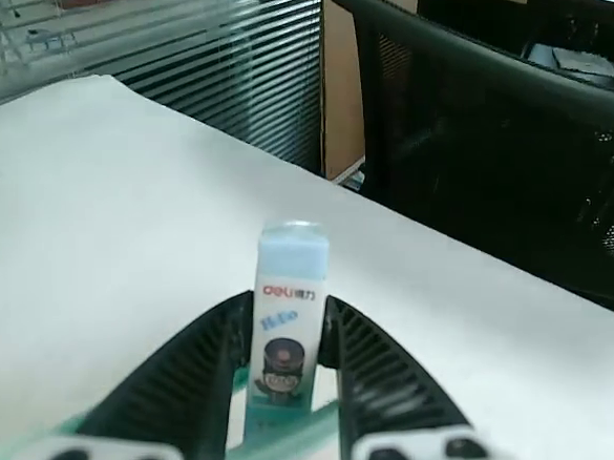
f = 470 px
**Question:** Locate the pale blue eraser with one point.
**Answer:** (x=288, y=345)

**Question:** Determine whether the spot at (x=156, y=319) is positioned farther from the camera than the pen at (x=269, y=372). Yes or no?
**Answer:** Not found

